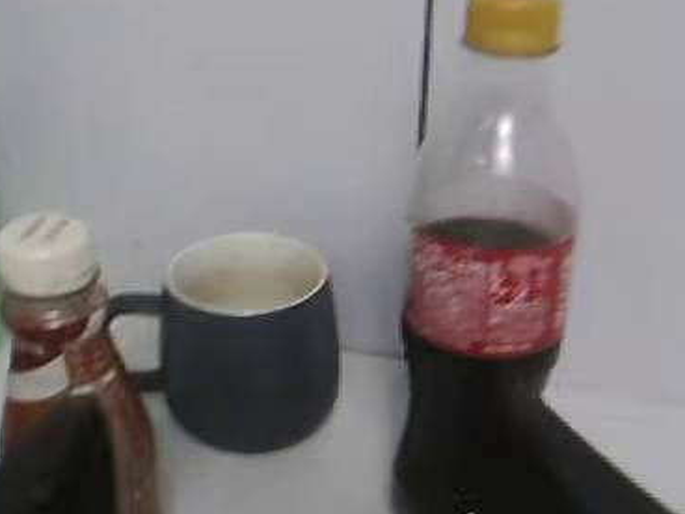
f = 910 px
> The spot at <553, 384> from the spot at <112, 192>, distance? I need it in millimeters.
262 millimetres
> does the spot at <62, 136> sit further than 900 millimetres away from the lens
No
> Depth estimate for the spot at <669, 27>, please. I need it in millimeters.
394 millimetres
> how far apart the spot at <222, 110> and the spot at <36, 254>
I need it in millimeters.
194 millimetres
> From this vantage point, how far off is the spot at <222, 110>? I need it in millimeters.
465 millimetres
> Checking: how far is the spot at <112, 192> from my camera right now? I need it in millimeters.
507 millimetres
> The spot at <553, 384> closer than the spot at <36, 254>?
No
